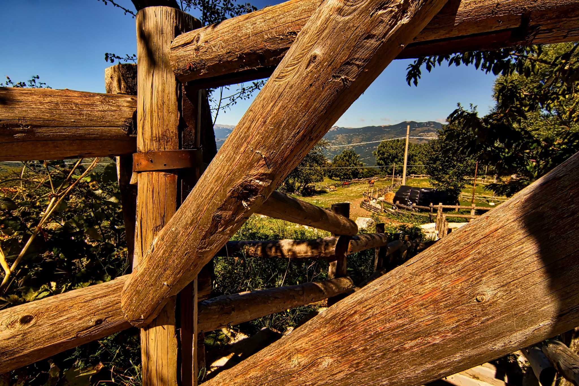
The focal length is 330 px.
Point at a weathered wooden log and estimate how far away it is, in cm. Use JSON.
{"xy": [265, 303], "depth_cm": 245.7}
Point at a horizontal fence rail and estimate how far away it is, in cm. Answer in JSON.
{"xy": [303, 247], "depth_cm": 290.5}
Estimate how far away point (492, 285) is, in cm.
169.9
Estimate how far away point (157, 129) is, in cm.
196.1
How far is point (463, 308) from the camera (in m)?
1.711
